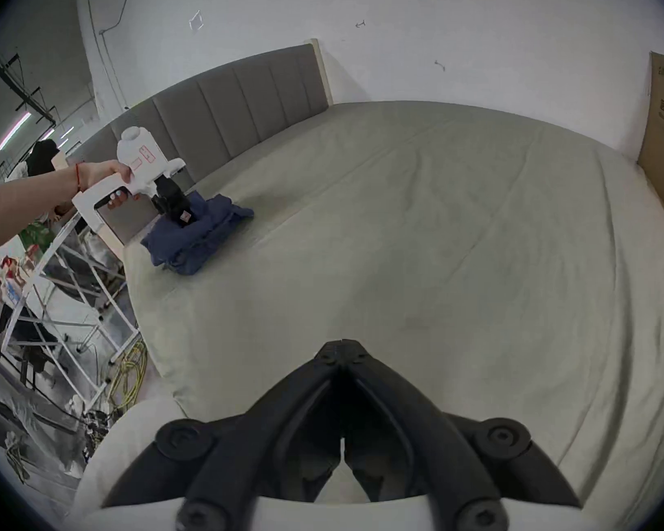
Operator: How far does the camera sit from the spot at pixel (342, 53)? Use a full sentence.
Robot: The distance between the lens and the spot at pixel (342, 53) is 30.7 inches.
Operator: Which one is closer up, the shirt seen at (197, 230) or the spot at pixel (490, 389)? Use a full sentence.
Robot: Of the shirt seen at (197, 230) and the spot at pixel (490, 389), the lower depth value goes to the spot at pixel (490, 389).
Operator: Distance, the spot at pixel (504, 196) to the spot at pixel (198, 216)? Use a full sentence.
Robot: The spot at pixel (504, 196) and the spot at pixel (198, 216) are 21.3 inches apart.
